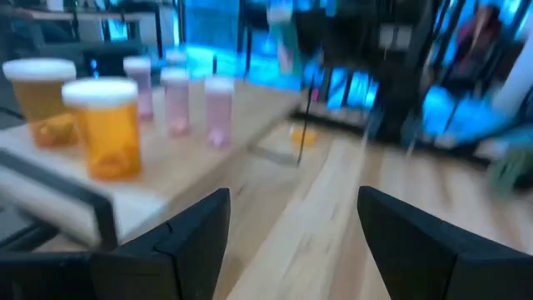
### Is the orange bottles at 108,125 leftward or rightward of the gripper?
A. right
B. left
B

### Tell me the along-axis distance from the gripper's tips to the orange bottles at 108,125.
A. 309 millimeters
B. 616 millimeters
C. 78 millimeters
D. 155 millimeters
C

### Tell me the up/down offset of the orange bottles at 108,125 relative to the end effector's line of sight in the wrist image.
up: 11 millimeters

